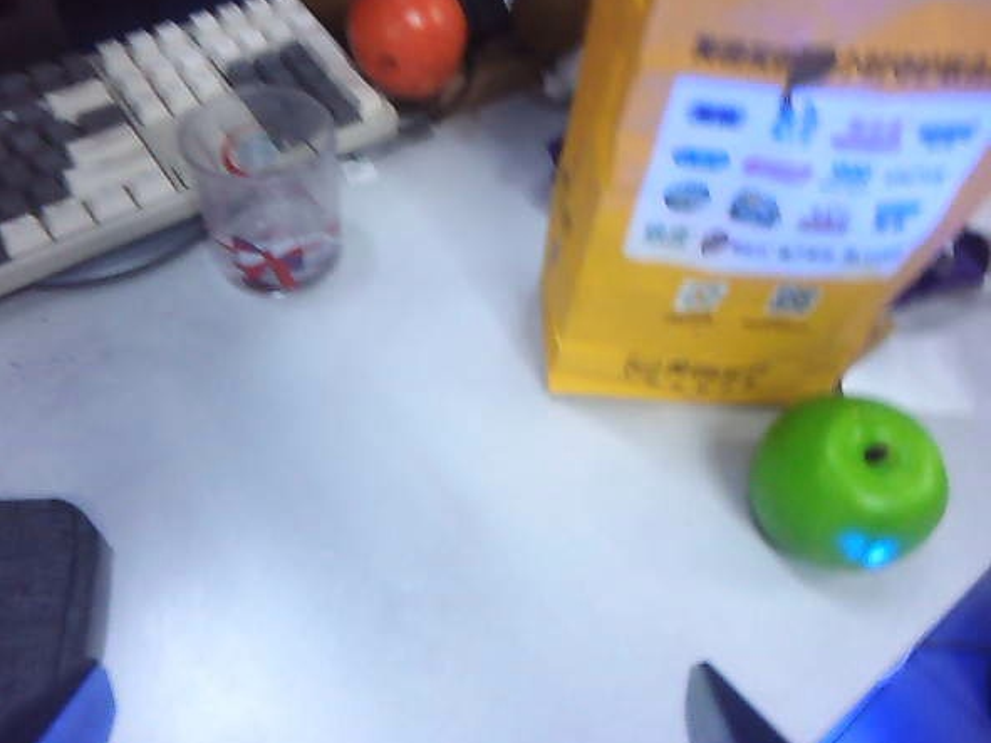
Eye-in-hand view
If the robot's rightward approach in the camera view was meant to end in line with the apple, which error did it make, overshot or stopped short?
stopped short
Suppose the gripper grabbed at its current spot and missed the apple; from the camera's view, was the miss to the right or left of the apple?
left
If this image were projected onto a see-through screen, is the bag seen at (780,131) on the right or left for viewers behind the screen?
left
